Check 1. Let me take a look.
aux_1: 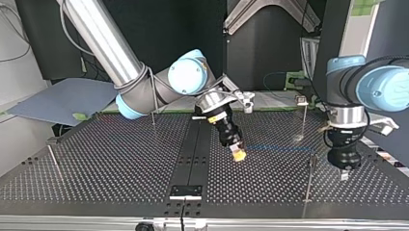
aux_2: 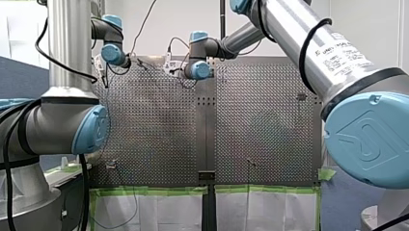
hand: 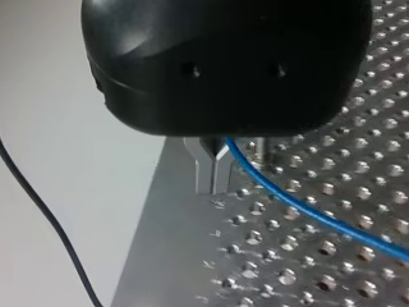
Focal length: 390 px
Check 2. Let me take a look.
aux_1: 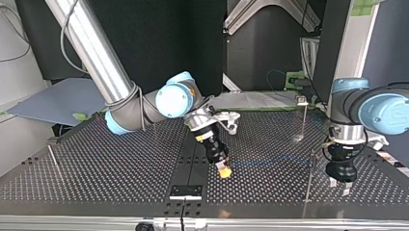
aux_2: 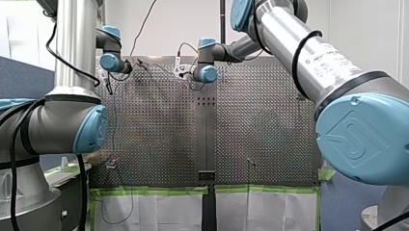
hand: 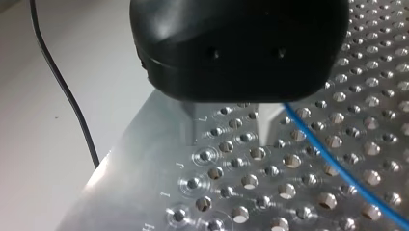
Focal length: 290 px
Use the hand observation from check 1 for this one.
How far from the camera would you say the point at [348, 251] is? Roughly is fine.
9 inches
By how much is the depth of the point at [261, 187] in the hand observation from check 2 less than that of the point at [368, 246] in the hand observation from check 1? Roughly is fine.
2 inches
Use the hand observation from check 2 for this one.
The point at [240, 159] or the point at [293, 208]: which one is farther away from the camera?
the point at [240, 159]
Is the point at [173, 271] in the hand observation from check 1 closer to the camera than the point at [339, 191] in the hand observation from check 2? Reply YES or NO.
NO
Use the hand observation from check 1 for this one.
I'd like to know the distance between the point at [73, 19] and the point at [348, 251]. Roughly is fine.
14 inches
